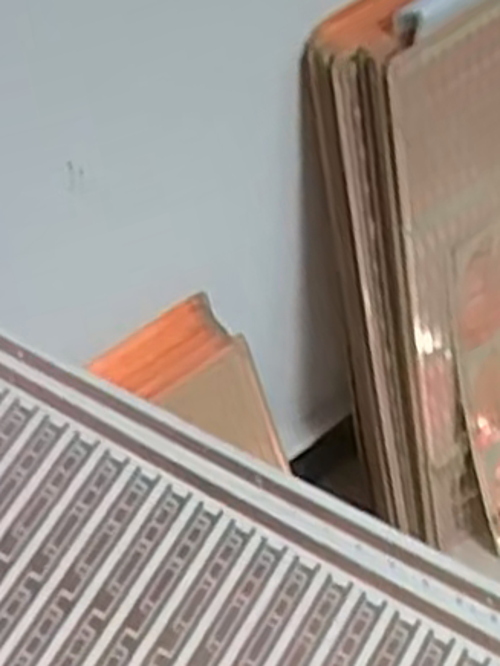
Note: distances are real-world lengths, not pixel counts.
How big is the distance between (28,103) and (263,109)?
0.22m

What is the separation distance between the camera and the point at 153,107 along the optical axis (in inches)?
27.19

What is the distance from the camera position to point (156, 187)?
0.76 meters

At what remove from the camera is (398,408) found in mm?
1003

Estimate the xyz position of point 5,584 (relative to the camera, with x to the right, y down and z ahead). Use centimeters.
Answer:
(-7.9, 8.2, 35.8)

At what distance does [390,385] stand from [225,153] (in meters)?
0.29

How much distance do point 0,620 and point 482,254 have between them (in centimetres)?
64.1

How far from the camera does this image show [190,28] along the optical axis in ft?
2.12

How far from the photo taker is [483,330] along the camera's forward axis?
97.9 centimetres

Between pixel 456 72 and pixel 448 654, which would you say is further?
pixel 456 72

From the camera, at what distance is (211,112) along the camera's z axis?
2.420 feet

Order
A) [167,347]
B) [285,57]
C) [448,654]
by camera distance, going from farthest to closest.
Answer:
1. [167,347]
2. [285,57]
3. [448,654]

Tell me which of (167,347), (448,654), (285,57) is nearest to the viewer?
(448,654)

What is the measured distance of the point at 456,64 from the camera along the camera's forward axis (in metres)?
0.77

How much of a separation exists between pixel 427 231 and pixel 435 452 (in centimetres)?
29.2

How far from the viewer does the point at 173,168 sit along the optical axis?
2.491 feet

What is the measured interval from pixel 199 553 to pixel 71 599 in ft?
0.14

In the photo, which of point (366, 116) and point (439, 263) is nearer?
point (366, 116)

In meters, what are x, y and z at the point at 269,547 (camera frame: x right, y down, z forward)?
(0.007, 0.072, 0.364)

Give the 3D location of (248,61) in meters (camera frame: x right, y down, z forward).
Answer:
(-0.001, -0.173, 0.717)

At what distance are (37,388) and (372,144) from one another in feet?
1.51

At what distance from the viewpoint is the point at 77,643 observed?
0.35 meters
